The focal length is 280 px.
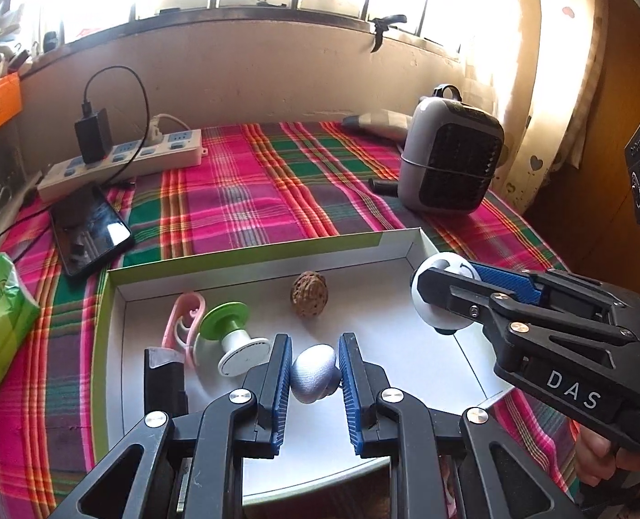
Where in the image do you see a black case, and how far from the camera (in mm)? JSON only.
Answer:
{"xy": [164, 382], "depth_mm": 111}

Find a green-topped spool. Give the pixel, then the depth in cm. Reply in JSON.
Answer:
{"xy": [228, 327], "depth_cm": 15.0}

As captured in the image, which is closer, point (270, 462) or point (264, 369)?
point (264, 369)

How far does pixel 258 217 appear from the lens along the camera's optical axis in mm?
259

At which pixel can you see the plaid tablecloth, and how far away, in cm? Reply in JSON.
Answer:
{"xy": [269, 180], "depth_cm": 30.9}

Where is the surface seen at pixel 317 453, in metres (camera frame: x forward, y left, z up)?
(0.127, 0.001, -0.106)

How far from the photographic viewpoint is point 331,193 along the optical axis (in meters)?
0.302

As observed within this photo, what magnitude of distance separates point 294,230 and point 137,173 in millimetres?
226

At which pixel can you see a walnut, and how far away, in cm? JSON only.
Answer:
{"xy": [310, 298], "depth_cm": 17.2}

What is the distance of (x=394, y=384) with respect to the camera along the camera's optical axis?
0.533 feet

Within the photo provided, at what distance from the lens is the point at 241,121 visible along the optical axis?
0.457 metres

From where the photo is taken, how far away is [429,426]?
0.201ft

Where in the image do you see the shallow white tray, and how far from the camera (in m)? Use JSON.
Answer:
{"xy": [421, 241], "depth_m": 0.220}

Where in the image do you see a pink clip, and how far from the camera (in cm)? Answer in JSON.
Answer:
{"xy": [185, 314], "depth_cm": 15.9}

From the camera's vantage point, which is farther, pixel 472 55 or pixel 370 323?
pixel 472 55

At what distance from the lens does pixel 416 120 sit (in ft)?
0.784

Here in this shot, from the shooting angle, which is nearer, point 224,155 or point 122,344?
point 122,344

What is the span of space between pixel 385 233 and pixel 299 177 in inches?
6.14

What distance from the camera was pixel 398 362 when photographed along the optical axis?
0.173m

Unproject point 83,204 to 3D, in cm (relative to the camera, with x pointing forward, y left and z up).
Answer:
(22.8, 26.5, 6.6)

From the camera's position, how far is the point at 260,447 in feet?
0.203

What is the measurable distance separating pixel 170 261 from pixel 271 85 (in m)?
0.415

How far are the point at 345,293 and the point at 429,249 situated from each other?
76 millimetres
